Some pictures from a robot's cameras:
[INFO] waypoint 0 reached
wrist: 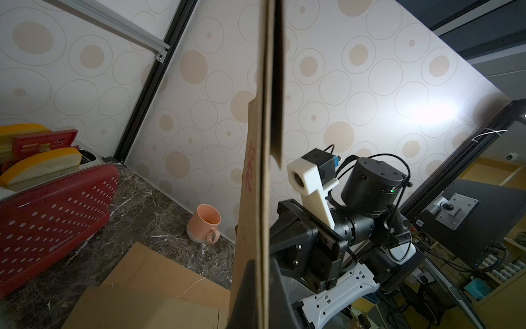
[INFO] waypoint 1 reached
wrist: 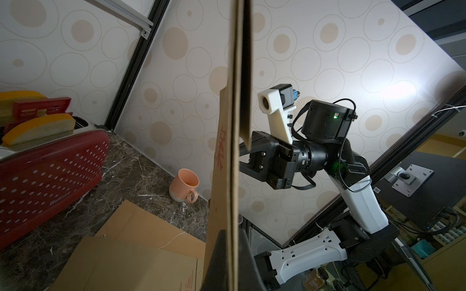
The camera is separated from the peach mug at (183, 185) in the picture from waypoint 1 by 0.586 m.
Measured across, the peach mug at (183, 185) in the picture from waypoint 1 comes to 0.099 m.
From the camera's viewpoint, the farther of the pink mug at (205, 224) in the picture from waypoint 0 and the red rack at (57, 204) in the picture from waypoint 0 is the pink mug.
